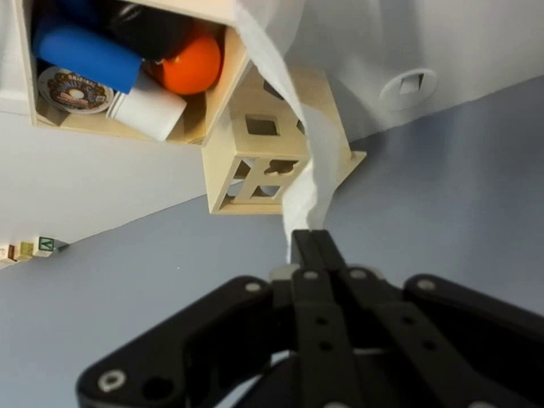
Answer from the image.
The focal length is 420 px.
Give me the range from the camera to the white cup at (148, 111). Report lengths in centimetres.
28cm.
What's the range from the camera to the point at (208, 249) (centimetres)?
73cm.
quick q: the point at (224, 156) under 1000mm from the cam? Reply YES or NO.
YES.
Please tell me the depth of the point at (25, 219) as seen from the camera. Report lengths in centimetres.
74cm.
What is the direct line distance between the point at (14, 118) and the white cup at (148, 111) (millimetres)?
336mm.
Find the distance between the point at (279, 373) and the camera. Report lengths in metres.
0.09m.
